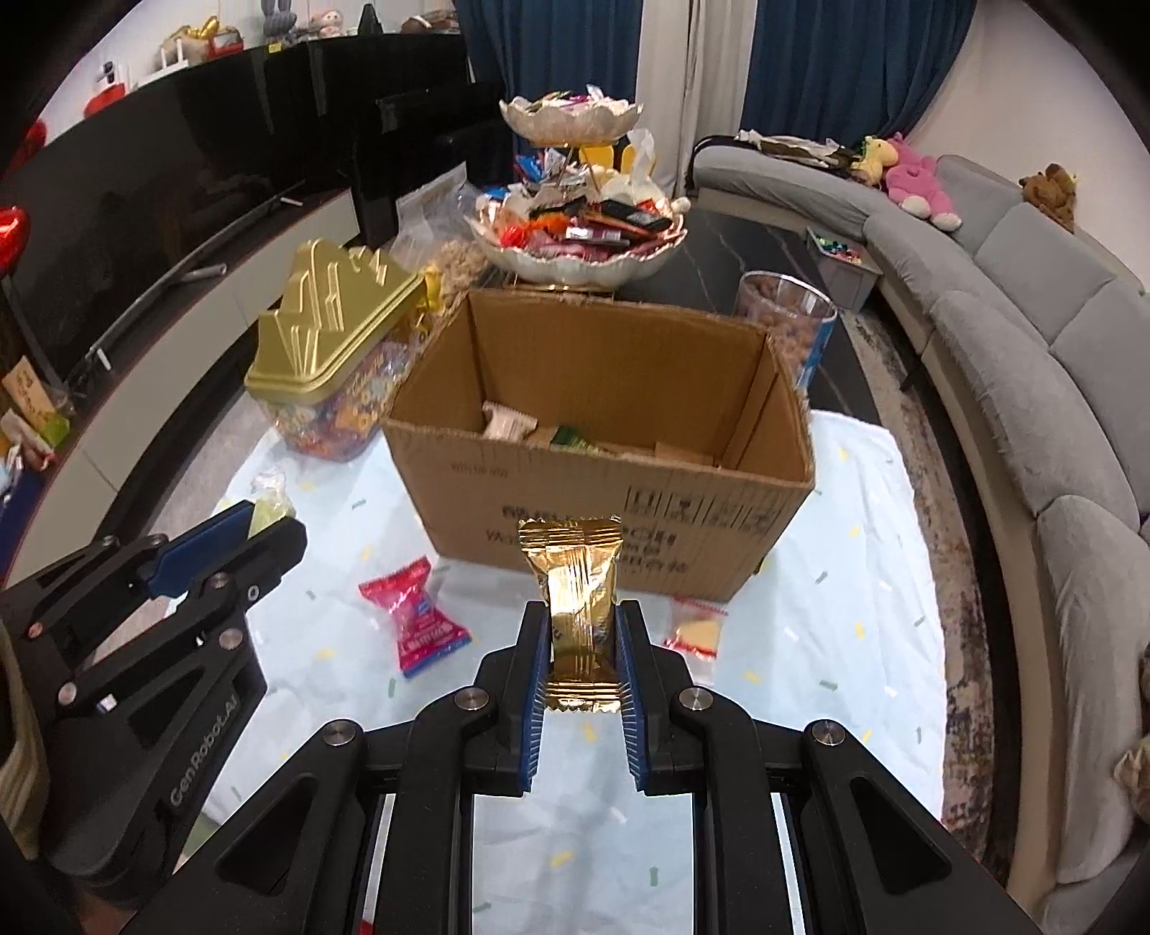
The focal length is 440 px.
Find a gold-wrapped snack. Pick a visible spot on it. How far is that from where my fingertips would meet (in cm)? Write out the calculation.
Where the fingertips would meet: pixel (585, 617), depth: about 12.9 cm
Gold-wrapped snack: pixel (573, 557), depth: about 11.9 cm
Forward = object depth - fingertip depth = 11.9 - 12.9 = -1.0 cm
Right of the fingertips: about -0.3 cm
Down from the fingertips: about -2.0 cm
Straight-line distance = sqrt(forward^2 + right^2 + down^2) = sqrt((-1.0)^2 + (-0.3)^2 + (-2.0)^2) = 2.3 cm
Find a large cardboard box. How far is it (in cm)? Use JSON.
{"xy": [668, 388], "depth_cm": 34.1}
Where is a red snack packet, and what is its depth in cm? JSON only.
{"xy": [429, 634], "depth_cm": 28.3}
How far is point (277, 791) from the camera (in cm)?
4.7
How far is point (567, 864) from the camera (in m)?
0.209
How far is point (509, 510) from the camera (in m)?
0.258
